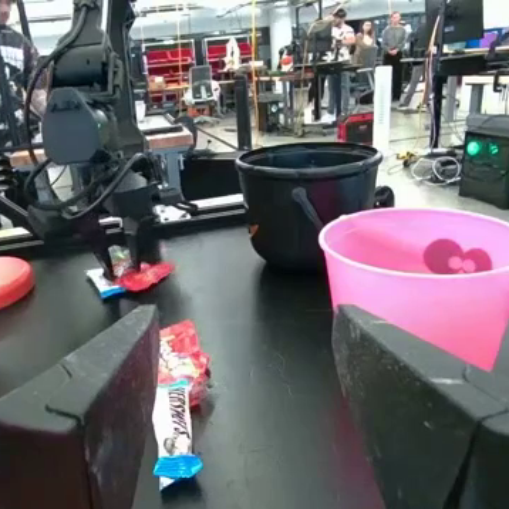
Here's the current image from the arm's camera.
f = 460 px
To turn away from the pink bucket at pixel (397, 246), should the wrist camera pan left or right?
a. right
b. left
b
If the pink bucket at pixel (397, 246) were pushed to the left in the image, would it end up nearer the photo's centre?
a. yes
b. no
a
